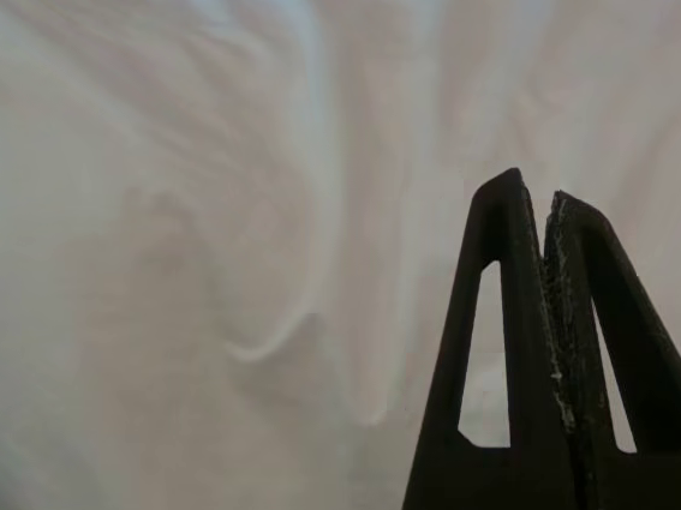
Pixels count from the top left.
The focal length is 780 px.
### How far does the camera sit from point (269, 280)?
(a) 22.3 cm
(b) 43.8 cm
b

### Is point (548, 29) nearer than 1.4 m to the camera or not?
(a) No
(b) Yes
b

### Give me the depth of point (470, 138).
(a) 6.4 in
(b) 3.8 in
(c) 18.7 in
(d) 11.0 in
c

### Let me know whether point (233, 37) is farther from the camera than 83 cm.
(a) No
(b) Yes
a

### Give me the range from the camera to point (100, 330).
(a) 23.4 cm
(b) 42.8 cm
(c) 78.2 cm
b

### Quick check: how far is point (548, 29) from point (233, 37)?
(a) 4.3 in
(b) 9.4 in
b

